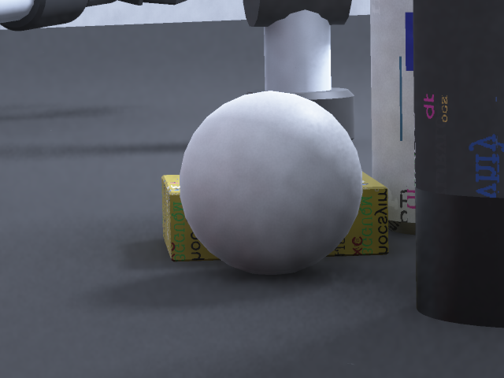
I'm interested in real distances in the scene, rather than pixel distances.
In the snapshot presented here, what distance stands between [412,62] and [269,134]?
0.134 m

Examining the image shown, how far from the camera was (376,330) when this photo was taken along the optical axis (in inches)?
23.03

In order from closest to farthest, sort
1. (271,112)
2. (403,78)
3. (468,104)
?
1. (468,104)
2. (271,112)
3. (403,78)

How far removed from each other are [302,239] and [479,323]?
101 mm

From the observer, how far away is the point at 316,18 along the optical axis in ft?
4.005

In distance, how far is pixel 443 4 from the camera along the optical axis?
58.6cm

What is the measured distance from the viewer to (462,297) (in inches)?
23.28

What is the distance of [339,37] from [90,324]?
9.367ft

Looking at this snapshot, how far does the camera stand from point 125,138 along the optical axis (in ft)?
4.306

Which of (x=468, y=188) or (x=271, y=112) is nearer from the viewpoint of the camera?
(x=468, y=188)

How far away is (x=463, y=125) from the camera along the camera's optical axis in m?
0.585

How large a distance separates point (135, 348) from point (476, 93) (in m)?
0.129

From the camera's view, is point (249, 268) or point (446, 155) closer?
point (446, 155)

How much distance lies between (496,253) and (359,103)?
41.49 inches

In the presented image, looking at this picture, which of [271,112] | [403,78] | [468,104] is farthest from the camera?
[403,78]

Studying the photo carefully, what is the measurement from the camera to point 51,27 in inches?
181.79

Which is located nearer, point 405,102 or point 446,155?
point 446,155

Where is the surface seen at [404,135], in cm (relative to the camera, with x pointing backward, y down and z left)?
(-78.9, -2.2, -6.3)

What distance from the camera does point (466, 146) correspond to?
0.585 metres

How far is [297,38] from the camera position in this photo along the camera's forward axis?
3.999 feet

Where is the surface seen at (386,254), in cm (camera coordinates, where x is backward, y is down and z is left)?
(-74.3, 2.6, -5.2)

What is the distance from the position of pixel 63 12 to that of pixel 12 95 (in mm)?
418

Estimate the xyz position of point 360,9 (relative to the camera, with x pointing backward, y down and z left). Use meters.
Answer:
(-5.401, -0.508, -0.306)
